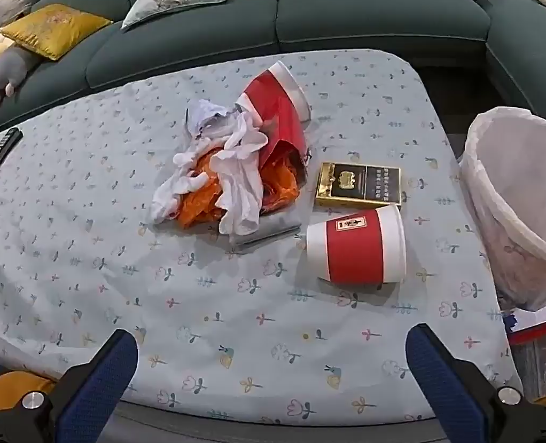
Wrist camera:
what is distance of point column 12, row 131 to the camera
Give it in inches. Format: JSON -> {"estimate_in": 25.6}
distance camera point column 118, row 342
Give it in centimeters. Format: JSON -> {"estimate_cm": 9.5}
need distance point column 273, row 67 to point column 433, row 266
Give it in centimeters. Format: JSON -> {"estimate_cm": 31.9}
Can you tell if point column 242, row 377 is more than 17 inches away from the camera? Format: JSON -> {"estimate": false}
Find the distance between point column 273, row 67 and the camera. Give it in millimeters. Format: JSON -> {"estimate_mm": 411}
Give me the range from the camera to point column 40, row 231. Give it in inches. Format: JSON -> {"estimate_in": 16.6}
